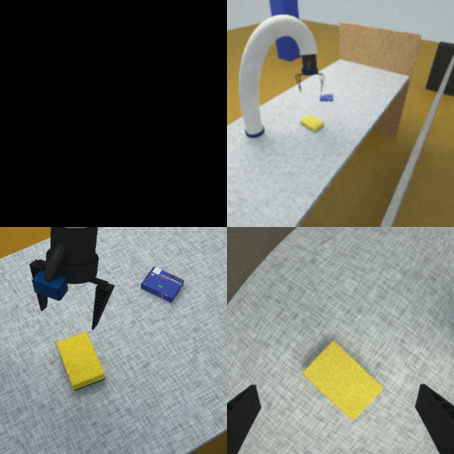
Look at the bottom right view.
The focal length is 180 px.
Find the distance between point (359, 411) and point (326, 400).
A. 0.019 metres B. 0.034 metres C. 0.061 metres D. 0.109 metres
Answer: C
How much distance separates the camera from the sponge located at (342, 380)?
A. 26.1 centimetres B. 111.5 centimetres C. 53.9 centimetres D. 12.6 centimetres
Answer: A
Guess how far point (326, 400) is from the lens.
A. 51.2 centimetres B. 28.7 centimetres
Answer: B
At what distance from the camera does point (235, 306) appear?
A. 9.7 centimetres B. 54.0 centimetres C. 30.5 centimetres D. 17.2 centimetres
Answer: C
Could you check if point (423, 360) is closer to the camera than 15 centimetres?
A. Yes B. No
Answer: B
